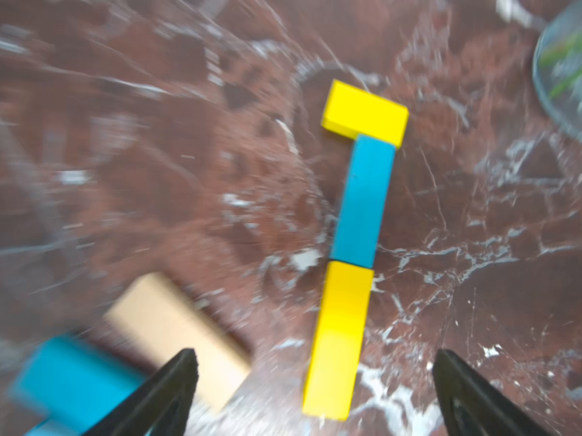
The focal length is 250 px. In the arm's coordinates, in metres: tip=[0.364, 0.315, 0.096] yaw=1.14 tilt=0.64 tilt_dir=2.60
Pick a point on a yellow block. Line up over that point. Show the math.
Yellow block: at (349, 279)
Spot straight below the gripper: (305, 315)
Gap right in the image ≈ 0.029 m
Gap up in the image ≈ 0.025 m
Image right, in the arm's axes = (cos(yaw), sin(yaw)) = (cos(1.14), sin(1.14)) = (0.418, 0.909)
Image up, in the arm's axes = (-sin(yaw), cos(yaw)) = (-0.909, 0.418)
Move = gap right * image right + gap up * image up = 0.029 * (0.418, 0.909) + 0.025 * (-0.909, 0.418) = (-0.011, 0.037) m
Goal = tip + move = (0.364, 0.315) + (-0.011, 0.037) = (0.353, 0.352) m
Distance to move = sqrt((-0.011)^2 + 0.037^2) = 0.039 m
Lined up before moving (within 0.02 m)? 0.039 >= 0.02, so no
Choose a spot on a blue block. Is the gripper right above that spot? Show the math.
Blue block: at (354, 246)
Spot straight below the gripper: (305, 315)
Gap right in the image ≈ 0.033 m
Gap up in the image ≈ 0.046 m
Image right, in the arm's axes = (cos(yaw), sin(yaw)) = (cos(1.14), sin(1.14)) = (0.418, 0.909)
Image up, in the arm's axes = (-sin(yaw), cos(yaw)) = (-0.909, 0.418)
Move = gap right * image right + gap up * image up = 0.033 * (0.418, 0.909) + 0.046 * (-0.909, 0.418) = (-0.028, 0.049) m
Goal = tip + move = (0.364, 0.315) + (-0.028, 0.049) = (0.336, 0.364) m
Distance to move = sqrt((-0.028)^2 + 0.049^2) = 0.056 m
Lined up (within 0.02 m)? 0.056 >= 0.02, so no
